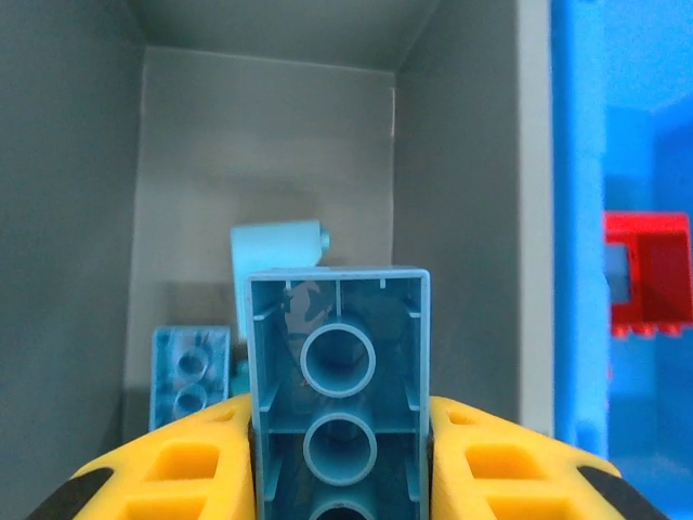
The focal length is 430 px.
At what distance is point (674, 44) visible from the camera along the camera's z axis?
0.621ft

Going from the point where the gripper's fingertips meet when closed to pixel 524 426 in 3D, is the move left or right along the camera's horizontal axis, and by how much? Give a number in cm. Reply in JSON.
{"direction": "right", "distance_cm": 4.6}

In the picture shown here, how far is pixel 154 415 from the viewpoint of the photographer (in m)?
0.17

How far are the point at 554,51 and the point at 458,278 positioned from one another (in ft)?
0.24

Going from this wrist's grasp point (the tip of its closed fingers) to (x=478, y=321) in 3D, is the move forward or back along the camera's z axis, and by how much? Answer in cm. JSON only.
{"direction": "forward", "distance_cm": 3.8}

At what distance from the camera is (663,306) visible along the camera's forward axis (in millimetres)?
225

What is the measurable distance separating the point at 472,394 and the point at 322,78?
0.17 meters

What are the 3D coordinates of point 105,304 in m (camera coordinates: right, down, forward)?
(-0.100, 0.019, 0.179)

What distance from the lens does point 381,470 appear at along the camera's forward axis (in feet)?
0.26

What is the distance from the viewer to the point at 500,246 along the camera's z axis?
0.12m

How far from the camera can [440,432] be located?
0.234 ft

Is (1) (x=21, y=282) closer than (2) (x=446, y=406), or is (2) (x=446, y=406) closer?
(2) (x=446, y=406)

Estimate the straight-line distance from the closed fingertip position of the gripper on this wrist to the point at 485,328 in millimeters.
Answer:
56

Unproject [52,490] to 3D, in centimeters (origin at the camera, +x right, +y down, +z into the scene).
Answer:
(-9.6, 7.6, 14.1)

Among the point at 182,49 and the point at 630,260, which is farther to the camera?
the point at 630,260

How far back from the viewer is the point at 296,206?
0.22m

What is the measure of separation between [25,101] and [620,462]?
306mm

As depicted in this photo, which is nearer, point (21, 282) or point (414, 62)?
point (21, 282)

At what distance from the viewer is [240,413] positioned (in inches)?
3.16

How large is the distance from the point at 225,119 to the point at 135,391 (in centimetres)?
13.8

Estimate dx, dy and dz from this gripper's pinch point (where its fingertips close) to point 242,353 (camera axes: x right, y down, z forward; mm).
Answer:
(-46, 7, 103)

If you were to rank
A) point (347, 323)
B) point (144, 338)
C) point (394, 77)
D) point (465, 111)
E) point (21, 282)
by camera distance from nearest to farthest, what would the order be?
1. point (347, 323)
2. point (21, 282)
3. point (465, 111)
4. point (144, 338)
5. point (394, 77)

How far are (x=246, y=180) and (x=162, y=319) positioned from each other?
0.257ft

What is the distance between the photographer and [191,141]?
0.684 ft

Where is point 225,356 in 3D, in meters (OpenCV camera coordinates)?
(-0.048, 0.040, 0.179)

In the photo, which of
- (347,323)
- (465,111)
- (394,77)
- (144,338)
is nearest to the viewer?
(347,323)

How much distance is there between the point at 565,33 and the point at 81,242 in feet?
0.57
